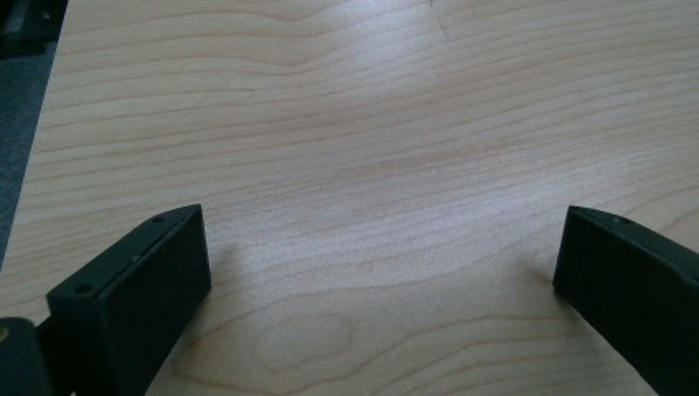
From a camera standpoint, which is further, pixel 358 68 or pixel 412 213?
pixel 358 68

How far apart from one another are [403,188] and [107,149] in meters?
0.10

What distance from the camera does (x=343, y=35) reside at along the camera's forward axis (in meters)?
0.14

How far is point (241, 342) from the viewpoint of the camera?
0.299ft

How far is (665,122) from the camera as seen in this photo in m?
0.12

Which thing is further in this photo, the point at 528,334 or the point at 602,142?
the point at 602,142

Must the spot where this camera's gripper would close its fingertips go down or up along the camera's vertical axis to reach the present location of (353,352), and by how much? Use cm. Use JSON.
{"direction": "down", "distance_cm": 3.1}

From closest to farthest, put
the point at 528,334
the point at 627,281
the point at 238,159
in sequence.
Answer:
the point at 627,281 < the point at 528,334 < the point at 238,159

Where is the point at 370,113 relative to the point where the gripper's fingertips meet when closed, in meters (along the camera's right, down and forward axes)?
(-0.003, -0.037, 0.009)

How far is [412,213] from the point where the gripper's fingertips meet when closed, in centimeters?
1.2

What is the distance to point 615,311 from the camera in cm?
7.0

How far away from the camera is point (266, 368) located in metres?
0.09

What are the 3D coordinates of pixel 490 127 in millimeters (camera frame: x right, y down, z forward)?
(47, -24, 120)

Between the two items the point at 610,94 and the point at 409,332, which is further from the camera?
the point at 610,94

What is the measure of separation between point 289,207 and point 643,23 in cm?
15.8

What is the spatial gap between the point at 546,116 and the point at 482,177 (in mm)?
35

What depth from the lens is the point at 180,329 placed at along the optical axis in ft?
0.24

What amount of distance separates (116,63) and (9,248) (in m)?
0.07

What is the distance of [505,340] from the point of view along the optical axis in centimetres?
9.1

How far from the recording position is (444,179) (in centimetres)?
11.2

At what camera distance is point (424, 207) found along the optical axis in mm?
108

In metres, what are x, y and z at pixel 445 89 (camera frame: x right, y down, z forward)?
(0.034, -0.039, 0.127)

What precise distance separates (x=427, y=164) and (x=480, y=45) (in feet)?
0.19

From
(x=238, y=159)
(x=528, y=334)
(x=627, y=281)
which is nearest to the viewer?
(x=627, y=281)

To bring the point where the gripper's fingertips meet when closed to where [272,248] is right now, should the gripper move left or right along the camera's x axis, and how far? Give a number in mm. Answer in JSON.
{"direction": "left", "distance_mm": 31}

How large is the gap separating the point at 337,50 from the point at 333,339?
10.3 centimetres

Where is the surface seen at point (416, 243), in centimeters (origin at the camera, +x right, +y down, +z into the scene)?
(1.9, 1.3, 10.3)
